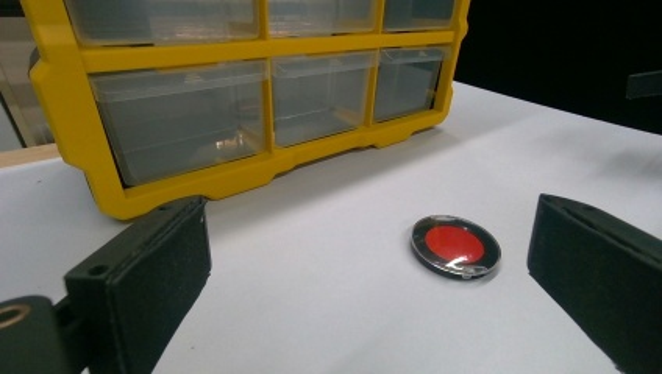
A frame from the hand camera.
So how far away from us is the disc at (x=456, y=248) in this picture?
Approximately 23.5cm.
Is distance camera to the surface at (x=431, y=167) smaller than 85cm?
Yes.
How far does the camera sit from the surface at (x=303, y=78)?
Approximately 29.6cm.
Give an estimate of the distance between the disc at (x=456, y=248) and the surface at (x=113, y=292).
Approximately 21.9cm.
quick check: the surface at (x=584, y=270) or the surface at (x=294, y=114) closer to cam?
The surface at (x=584, y=270).
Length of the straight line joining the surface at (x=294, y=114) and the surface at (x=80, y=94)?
Approximately 16.0cm.
